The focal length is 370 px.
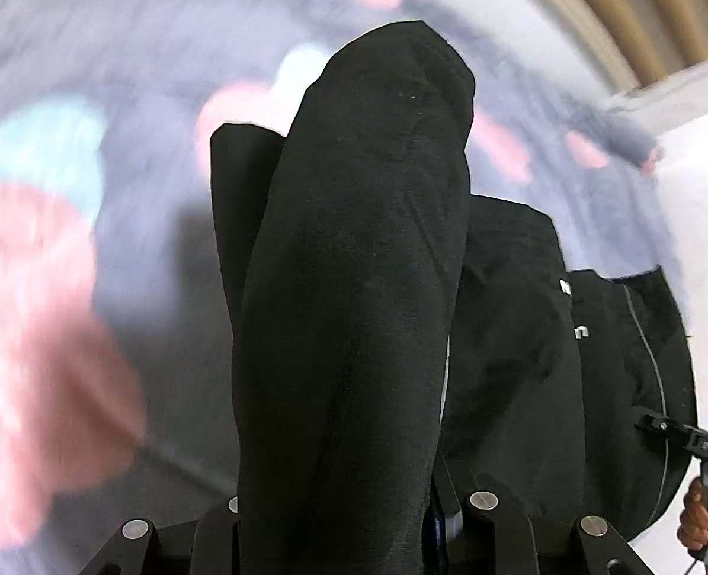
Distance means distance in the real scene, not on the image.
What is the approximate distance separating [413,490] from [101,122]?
225 millimetres

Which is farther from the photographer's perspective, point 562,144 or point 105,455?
point 562,144

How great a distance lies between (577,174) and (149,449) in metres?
0.763

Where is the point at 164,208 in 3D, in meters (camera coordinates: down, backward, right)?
(-0.042, -0.164, -0.096)

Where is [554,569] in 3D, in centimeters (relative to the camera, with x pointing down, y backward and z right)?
(5.8, -5.1, 4.2)

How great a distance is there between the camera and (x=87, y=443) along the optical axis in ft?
0.365

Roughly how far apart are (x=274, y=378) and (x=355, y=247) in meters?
0.030

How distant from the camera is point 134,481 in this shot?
0.116 metres

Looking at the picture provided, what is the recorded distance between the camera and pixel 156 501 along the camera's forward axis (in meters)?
0.117

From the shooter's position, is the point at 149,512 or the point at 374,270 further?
the point at 149,512

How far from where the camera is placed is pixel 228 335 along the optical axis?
161 mm

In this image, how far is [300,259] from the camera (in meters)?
0.072

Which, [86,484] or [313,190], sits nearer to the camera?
[313,190]

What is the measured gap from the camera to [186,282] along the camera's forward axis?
0.160 meters

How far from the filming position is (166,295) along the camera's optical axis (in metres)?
0.152

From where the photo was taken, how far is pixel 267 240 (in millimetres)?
79

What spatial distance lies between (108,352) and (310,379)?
11.9cm
